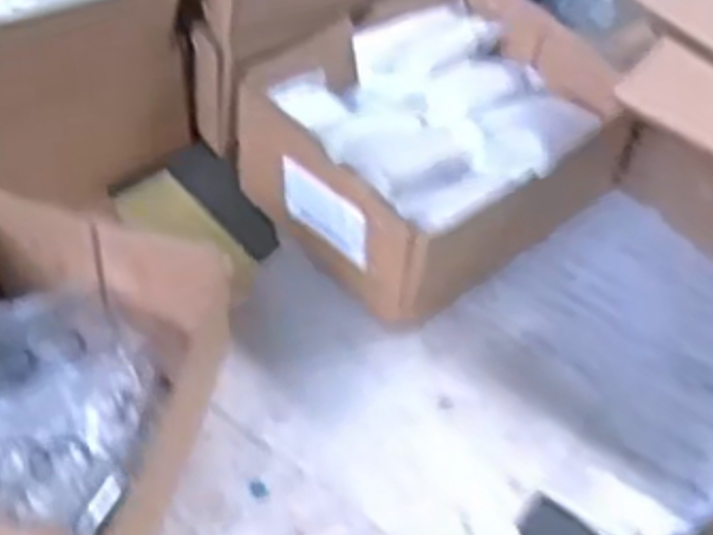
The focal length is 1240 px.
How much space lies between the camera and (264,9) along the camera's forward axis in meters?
0.71

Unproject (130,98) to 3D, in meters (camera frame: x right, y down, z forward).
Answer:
(-0.134, -0.100, 0.736)

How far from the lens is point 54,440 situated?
2.009ft

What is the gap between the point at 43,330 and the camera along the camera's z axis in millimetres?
655

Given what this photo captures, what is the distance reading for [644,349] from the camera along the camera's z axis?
0.73 m

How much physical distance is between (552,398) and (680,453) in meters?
0.07

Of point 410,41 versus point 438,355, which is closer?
point 438,355

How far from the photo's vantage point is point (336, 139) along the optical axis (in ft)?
2.41

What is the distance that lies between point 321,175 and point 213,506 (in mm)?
190

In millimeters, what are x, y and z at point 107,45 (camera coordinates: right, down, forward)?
(-143, -127, 712)

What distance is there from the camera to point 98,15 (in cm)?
70.2

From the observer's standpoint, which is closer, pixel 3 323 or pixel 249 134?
pixel 3 323

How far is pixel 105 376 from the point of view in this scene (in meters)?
0.65

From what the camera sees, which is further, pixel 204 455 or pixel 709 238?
pixel 709 238

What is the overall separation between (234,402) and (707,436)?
263mm

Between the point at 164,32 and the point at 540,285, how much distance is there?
0.871 ft

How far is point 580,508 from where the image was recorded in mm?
656

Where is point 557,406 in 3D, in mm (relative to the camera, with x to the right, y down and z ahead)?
(112, 78, 694)

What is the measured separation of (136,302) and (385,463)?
0.524 feet

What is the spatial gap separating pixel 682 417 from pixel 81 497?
0.33 metres

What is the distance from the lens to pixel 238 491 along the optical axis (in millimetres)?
654
